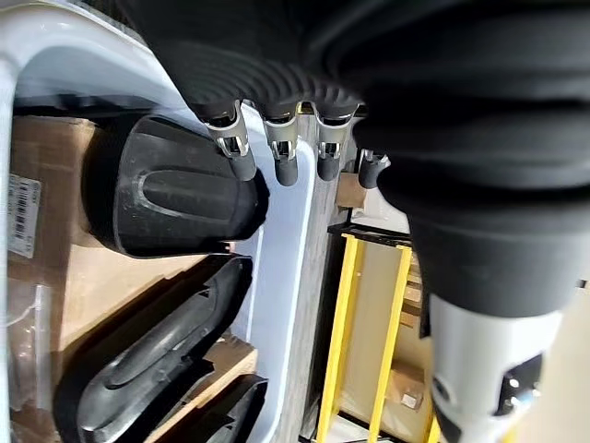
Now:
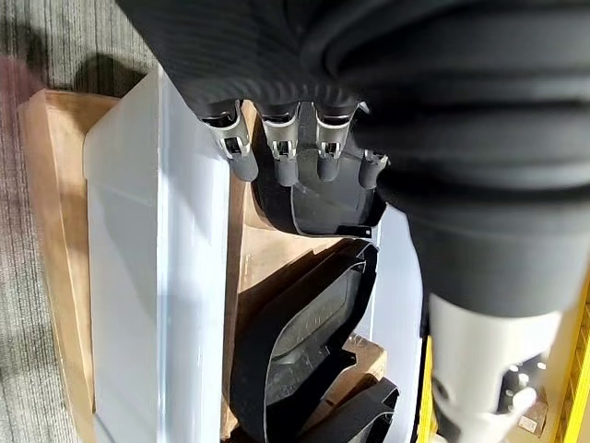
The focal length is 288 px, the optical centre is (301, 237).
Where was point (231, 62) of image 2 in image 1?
on the gripper
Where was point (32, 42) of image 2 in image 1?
out of view
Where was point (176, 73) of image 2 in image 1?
on the gripper
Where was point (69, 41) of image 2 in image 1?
out of view
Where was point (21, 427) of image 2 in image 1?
out of view
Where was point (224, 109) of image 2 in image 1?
on the gripper
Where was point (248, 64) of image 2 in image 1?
on the gripper
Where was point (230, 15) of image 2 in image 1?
on the gripper
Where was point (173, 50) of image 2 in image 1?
on the gripper
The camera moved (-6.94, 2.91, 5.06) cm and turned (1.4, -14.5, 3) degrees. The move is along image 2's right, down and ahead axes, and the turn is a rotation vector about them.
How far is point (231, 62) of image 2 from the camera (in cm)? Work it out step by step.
In image 1: it moves with the camera, so can't triangulate
Depth by eye: about 7.4 cm
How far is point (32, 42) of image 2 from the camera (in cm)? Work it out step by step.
In image 1: out of view, so can't triangulate
Depth by eye: about 46.2 cm
